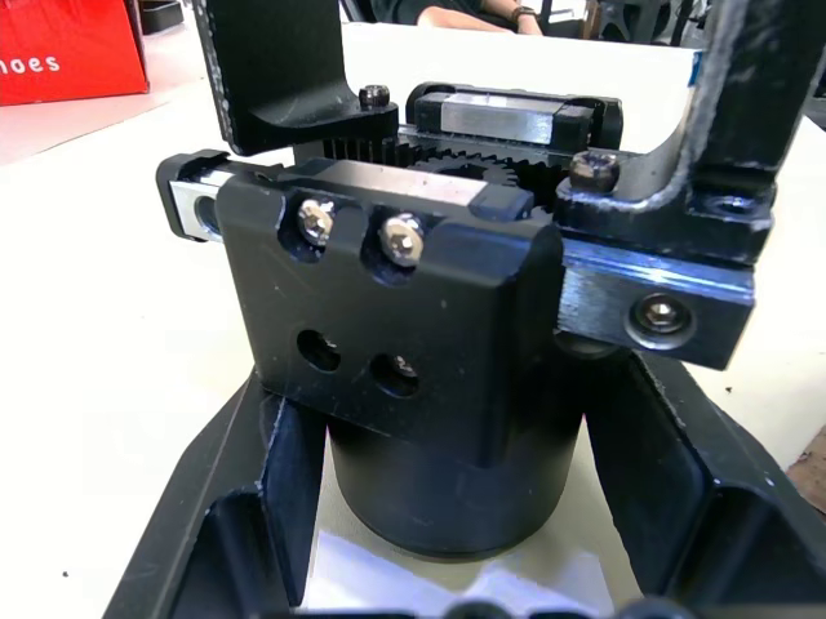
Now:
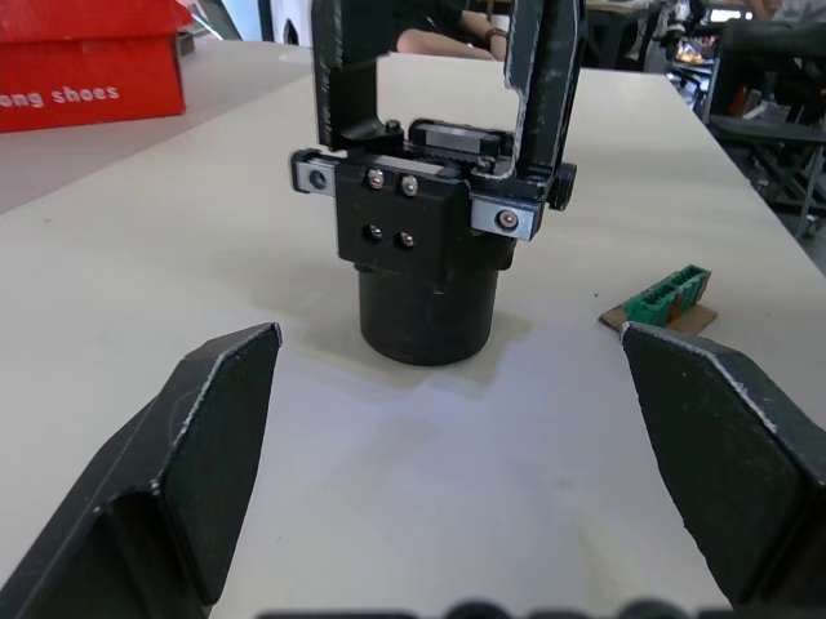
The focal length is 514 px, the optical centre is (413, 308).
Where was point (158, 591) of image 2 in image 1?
on the gripper
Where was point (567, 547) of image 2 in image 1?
out of view
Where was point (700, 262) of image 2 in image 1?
out of view
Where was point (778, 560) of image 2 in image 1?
on the gripper
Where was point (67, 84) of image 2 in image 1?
out of view
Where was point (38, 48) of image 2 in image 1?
out of view
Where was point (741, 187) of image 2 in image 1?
out of view
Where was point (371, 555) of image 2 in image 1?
out of view
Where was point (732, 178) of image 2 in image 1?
out of view
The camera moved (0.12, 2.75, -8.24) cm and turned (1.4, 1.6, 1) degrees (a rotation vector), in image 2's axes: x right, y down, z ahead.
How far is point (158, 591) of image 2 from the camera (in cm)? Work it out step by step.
Same point in image 1: it moves with the camera, so can't triangulate
Depth by eye ≈ 6.1 cm
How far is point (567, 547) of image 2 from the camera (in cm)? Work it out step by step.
Same point in image 1: out of view, so can't triangulate
Depth by eye ≈ 12.0 cm
